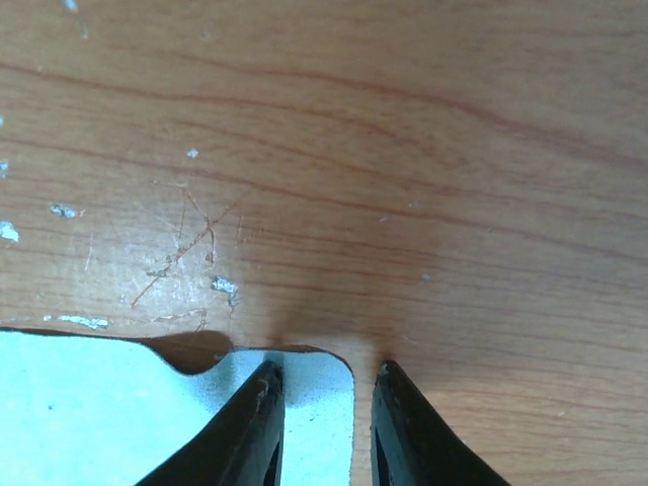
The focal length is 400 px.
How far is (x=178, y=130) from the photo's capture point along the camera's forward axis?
0.232 feet

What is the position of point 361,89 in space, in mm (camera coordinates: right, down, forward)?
(7, -26, 67)

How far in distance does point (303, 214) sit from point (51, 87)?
4.9 centimetres

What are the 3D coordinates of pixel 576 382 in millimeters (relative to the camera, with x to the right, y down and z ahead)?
(61, 34, 95)

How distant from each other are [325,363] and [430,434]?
1.40 inches

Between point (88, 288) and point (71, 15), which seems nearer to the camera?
point (71, 15)

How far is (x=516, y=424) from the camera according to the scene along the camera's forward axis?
0.333 ft

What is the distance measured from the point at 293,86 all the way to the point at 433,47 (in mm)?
24

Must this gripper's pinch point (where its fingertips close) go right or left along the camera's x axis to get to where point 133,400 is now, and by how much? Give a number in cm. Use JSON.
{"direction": "left", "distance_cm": 4.9}

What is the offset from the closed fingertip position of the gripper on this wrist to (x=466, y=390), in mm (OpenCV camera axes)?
(33, 4, 1)

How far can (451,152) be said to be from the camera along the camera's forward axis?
0.072 metres

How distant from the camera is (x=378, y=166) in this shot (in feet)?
0.240

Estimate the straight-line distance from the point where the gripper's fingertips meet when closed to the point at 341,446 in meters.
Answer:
0.023

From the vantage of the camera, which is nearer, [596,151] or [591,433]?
[596,151]

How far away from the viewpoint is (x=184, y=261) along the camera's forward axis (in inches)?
3.24

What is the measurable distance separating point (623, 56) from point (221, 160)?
0.231ft

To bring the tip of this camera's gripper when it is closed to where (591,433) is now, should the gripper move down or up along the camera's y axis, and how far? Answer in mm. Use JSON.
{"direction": "down", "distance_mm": 18}

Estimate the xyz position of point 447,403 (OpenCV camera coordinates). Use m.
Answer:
(0.031, 0.041, 0.099)

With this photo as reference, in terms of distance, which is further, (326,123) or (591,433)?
(591,433)

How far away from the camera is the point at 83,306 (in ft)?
0.288

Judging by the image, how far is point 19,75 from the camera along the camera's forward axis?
0.067 meters

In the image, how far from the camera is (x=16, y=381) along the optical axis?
0.317 ft

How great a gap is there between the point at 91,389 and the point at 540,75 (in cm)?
11.8

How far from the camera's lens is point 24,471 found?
0.366ft

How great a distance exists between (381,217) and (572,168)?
3.6 cm
